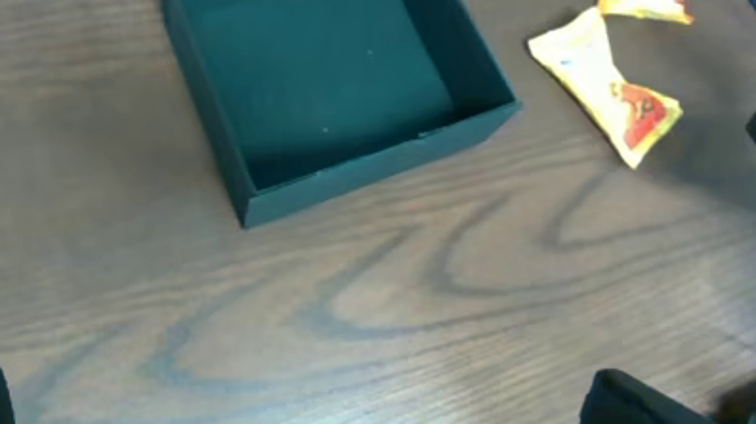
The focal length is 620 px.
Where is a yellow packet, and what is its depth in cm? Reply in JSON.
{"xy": [636, 113], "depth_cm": 49.7}
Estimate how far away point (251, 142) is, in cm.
47.2
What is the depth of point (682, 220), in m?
0.49
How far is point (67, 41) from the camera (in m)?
0.48
